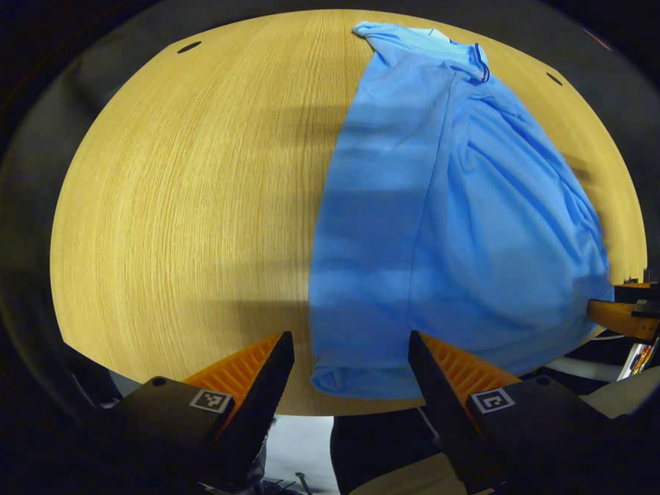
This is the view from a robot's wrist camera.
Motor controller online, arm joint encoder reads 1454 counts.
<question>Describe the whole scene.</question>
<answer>A light blue garment lies on a table with a pale wood-grain top, seen through a wide-angle lens. Two black and orange gripper fingers with printed square markers reach in from the bottom, and another orange-tipped gripper touches the cloth at the right edge.</answer>
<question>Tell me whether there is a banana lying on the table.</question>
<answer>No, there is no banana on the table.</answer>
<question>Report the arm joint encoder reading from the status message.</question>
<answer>The arm joint encoder reads 1454 counts.</answer>
<question>Estimate depth: the shirt located at (448,219). Round it.</question>
<answer>The camera is separated from the shirt located at (448,219) by 19 centimetres.</answer>
<question>In this picture, how far from the camera is the table located at (186,197)? Round it.</question>
<answer>The depth of the table located at (186,197) is 20 centimetres.</answer>
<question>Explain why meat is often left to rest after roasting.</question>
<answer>Resting lets the juices settle back through the meat so fewer run out when it is carved.</answer>
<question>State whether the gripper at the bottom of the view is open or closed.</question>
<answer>The gripper is open, with its two fingers spread apart.</answer>
<question>Estimate how far from the lens the point at (476,360) is. Round it.</question>
<answer>The distance between the lens and the point at (476,360) is 10 centimetres.</answer>
